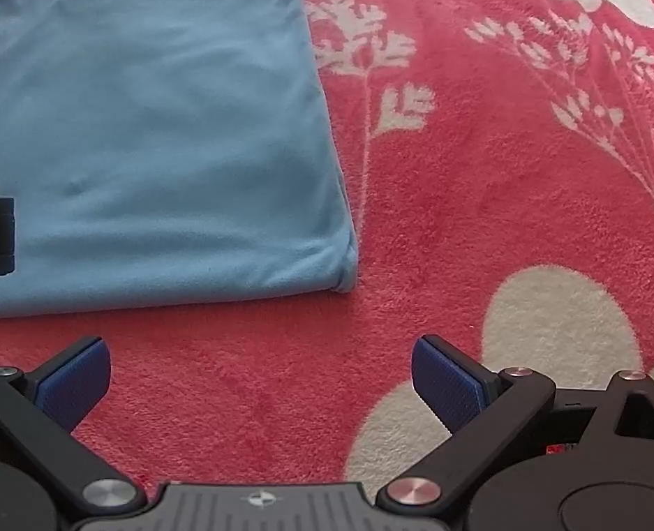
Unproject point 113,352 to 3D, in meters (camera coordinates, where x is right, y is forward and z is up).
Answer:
(-0.091, 0.208, -0.039)

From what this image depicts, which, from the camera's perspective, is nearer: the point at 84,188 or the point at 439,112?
the point at 84,188

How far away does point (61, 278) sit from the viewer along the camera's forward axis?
213mm

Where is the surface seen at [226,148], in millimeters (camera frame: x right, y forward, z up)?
(-50, 250, 58)

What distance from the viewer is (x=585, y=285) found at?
253 millimetres

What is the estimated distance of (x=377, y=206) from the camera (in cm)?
25.8

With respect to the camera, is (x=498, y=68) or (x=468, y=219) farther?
(x=498, y=68)

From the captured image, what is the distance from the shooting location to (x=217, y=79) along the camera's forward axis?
0.269 m

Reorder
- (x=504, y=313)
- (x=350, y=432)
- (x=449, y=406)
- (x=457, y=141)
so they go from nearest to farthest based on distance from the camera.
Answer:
(x=449, y=406)
(x=350, y=432)
(x=504, y=313)
(x=457, y=141)

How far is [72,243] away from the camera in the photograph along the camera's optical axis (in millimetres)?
220

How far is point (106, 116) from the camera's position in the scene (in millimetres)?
254

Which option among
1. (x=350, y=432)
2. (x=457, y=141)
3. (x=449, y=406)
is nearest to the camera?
(x=449, y=406)

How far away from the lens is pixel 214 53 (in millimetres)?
278

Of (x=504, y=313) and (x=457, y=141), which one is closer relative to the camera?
(x=504, y=313)

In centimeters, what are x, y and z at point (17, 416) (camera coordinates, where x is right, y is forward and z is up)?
(-4.4, 6.3, -2.3)

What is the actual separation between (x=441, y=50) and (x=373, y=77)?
58 millimetres

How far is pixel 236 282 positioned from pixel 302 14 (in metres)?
0.185

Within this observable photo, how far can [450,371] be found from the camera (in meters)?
0.113

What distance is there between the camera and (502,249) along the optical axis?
25.5 centimetres

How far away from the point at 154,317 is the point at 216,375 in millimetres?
38

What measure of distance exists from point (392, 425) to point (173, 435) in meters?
0.090

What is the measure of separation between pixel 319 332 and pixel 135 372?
0.081 m

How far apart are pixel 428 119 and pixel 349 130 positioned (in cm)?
4.8
